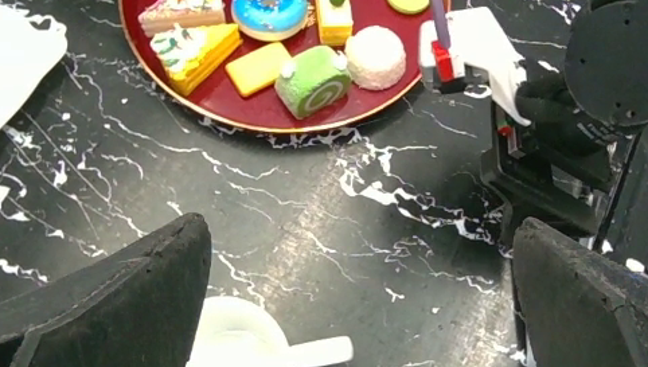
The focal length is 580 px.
Are the camera and the point at <183, 65> separated by more than 1 m?

No

Which of these two is further from the camera: the point at <19, 26>, the point at <491, 57>?

The point at <19, 26>

does the point at <73, 135> sit closer to the lens than the point at <542, 166> does

No

Guess how far the point at <241, 340> is from the lens. (in metres)

About 0.364 m

quick q: the point at <31, 47> under 0.2 m from the cam?

No

Can you estimate how far the point at <73, 135> is from the point at <31, 47>? (in metres)

About 0.086 m

